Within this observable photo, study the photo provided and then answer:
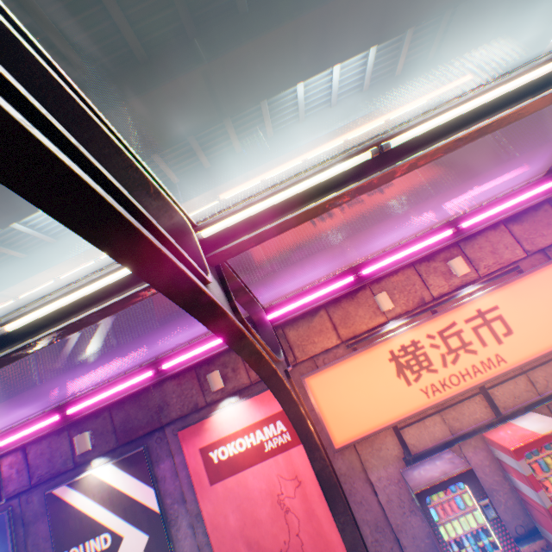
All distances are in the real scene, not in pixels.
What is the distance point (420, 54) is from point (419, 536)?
1846 centimetres

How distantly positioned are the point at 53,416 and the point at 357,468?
686cm

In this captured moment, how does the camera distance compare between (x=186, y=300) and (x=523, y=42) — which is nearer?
(x=186, y=300)

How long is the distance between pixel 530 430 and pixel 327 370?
12.3ft

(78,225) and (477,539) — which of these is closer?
(78,225)

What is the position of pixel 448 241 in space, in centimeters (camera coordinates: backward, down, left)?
(-583, -72, -363)

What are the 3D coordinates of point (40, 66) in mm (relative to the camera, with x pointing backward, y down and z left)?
(-1480, -1122, 1265)

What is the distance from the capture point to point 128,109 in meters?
8.66

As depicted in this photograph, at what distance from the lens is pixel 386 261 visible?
19.4 feet

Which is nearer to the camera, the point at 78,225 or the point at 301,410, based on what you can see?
the point at 78,225

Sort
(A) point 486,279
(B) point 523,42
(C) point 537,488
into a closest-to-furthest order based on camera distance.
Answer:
(C) point 537,488 → (A) point 486,279 → (B) point 523,42

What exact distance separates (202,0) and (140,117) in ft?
12.9

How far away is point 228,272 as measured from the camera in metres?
4.17

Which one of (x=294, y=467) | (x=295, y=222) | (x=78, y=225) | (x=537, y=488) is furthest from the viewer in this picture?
(x=294, y=467)

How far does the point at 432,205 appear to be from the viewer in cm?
719

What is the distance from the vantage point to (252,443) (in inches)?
247

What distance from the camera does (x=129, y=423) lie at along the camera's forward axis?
685 centimetres

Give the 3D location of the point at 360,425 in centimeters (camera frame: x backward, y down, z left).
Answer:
(-593, 322, -181)

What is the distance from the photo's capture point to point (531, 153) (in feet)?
23.5

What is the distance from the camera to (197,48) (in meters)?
8.70

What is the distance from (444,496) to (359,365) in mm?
2582

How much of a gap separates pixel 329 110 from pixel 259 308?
41.2 ft

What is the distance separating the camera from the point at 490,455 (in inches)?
225
